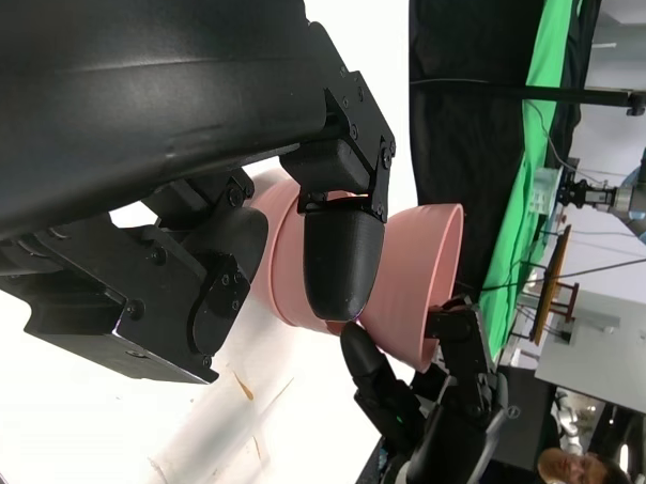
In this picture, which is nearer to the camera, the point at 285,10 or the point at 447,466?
the point at 285,10

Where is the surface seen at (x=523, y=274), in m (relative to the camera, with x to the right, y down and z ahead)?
(0.585, 0.094, 1.218)

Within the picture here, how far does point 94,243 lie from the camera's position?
70 millimetres

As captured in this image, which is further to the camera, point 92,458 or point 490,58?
point 490,58

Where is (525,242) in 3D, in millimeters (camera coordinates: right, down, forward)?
(541, 0, 1115)

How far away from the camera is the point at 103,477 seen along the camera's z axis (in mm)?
268

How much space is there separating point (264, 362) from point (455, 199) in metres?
0.688

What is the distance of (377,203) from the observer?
13.7 cm

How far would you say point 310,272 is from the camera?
13.8 centimetres

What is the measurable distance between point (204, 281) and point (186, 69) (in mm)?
50

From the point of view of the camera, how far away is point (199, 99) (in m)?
0.065

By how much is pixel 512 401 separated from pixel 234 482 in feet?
4.570

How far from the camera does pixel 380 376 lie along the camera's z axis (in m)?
0.275

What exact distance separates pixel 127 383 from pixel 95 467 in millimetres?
53

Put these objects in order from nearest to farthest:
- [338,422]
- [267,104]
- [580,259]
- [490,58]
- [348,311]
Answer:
[267,104]
[348,311]
[338,422]
[490,58]
[580,259]

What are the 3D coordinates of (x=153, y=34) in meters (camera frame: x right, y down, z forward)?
(-0.023, -0.029, 0.058)

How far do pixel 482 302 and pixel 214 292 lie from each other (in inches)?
41.61

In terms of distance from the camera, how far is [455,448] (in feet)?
0.800

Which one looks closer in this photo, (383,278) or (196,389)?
(383,278)

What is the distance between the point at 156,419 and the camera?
0.297 metres

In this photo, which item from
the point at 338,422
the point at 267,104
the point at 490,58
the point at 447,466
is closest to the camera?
the point at 267,104

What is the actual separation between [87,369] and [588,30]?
4.122 ft

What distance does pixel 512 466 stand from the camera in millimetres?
1420
